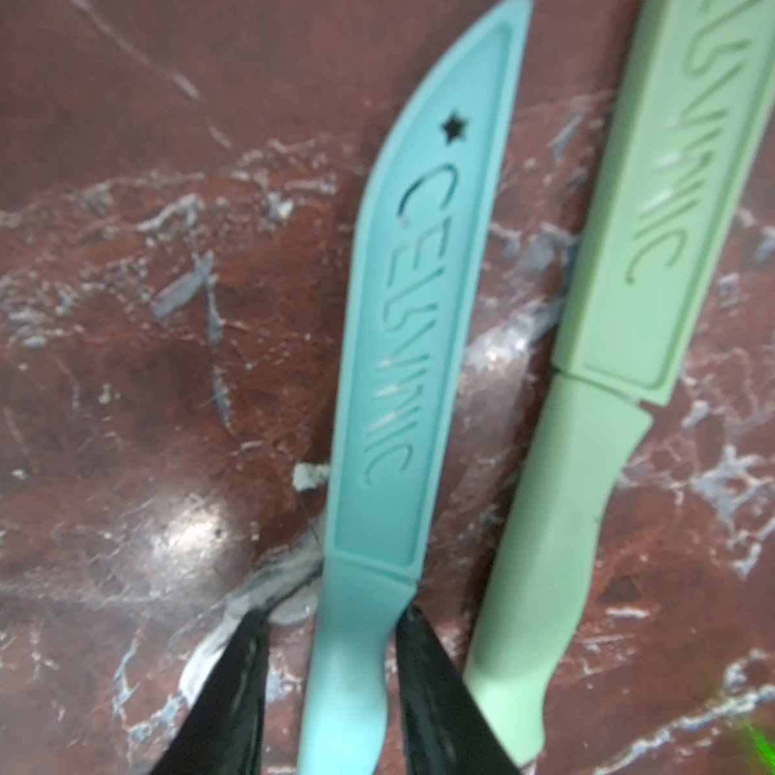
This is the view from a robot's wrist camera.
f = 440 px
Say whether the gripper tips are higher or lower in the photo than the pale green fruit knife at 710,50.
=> lower
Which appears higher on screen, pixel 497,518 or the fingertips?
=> pixel 497,518
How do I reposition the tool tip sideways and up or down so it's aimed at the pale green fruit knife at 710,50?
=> right 52 mm, then up 99 mm
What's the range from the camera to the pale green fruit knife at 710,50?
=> 60 mm
